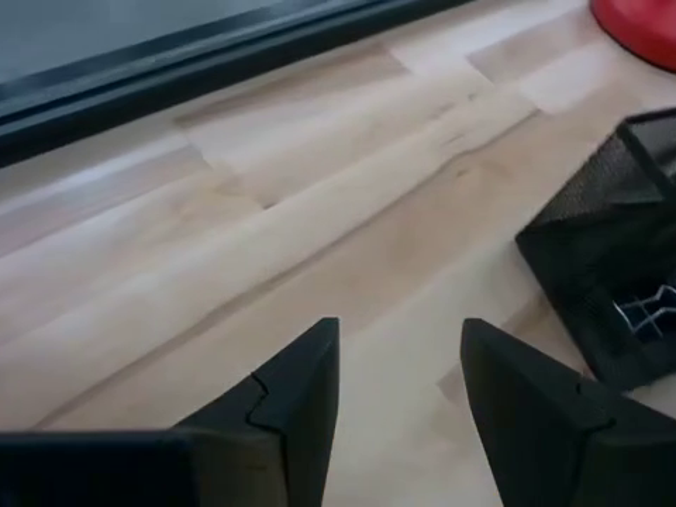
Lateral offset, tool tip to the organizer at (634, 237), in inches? 4.7 in to the right
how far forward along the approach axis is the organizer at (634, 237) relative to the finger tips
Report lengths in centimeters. approximately 11.0 cm
